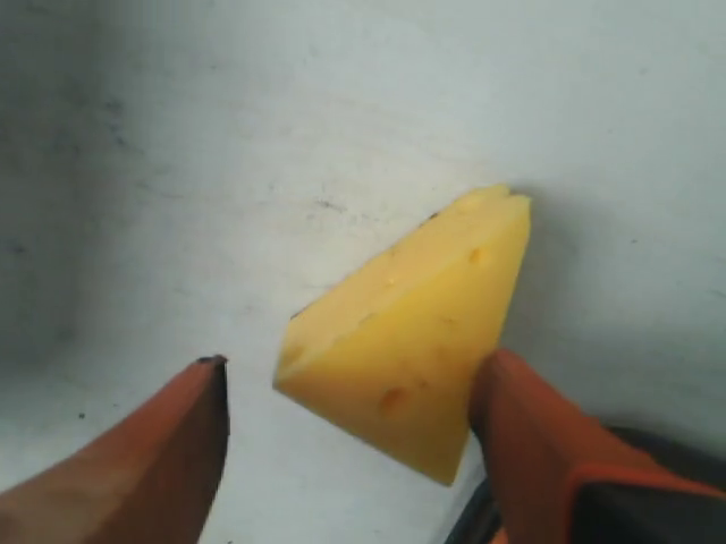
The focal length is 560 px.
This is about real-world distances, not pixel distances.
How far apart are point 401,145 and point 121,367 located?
0.340 ft

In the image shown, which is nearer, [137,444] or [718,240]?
[137,444]

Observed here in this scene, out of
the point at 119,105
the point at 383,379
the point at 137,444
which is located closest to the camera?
the point at 137,444

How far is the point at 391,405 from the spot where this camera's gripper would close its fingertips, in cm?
0.7

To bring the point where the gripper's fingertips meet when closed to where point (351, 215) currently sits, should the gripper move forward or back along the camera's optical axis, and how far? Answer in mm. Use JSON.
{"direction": "forward", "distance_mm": 39}

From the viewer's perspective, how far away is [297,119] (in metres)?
0.153

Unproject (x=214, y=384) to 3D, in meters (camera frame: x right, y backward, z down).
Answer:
(-0.027, -0.105, 0.026)

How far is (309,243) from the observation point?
0.526 feet

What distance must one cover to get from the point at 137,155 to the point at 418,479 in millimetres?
130

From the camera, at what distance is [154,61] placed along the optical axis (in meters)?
0.148

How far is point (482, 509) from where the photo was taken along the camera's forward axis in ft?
0.559

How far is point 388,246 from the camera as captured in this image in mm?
162

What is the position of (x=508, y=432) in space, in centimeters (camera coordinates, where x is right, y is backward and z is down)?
(2.7, -10.5, 3.4)

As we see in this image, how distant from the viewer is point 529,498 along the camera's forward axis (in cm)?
9.5

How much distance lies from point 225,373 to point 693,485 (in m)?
0.082

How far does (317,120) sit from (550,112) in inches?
2.57

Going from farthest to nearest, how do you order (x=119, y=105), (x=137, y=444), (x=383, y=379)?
(x=119, y=105), (x=383, y=379), (x=137, y=444)

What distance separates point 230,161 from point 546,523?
11.4 centimetres

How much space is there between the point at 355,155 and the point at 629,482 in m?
0.107

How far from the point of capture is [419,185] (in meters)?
0.159

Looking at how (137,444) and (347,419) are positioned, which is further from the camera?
(347,419)

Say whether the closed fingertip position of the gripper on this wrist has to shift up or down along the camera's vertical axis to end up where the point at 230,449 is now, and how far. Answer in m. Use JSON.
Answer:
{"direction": "down", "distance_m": 0.030}

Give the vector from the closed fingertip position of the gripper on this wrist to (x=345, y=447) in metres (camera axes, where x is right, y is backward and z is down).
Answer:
(-0.004, -0.057, 0.031)

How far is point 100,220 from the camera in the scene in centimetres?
15.5

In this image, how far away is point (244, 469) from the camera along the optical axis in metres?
0.176

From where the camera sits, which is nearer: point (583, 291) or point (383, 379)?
point (383, 379)

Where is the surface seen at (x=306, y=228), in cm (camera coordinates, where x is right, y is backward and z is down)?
(-1.6, -16.0, -0.6)
